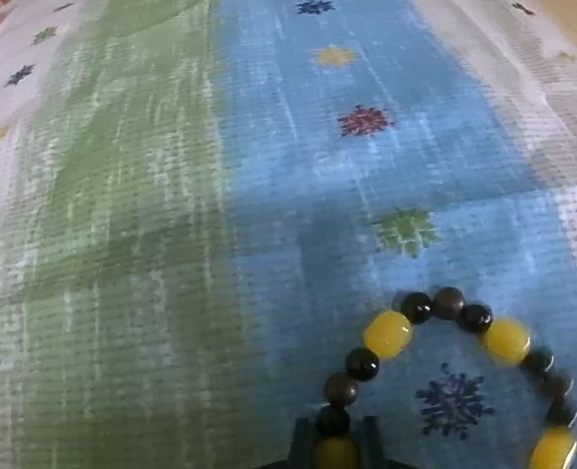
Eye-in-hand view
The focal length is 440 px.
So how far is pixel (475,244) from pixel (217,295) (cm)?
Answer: Looks like 8.6 centimeters.
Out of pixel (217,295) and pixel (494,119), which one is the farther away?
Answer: Looks like pixel (494,119).
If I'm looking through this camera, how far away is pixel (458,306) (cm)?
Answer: 12.2 centimeters.
